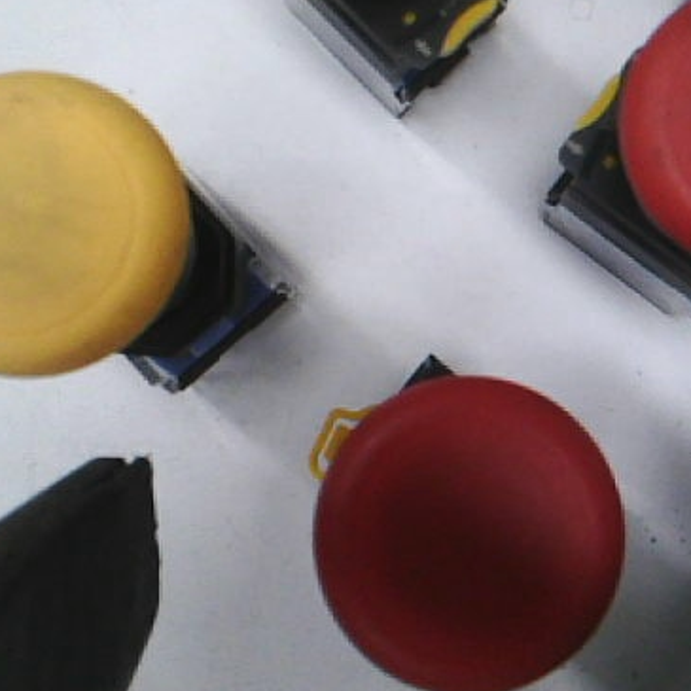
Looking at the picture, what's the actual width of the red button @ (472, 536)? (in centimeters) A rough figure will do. 4 cm or so.
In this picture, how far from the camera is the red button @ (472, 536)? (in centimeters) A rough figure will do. The red button @ (472, 536) sits about 11 cm away.
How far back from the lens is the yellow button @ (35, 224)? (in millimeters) Estimated at 114 mm.
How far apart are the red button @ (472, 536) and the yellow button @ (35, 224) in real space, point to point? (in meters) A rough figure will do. Looks like 0.07 m.
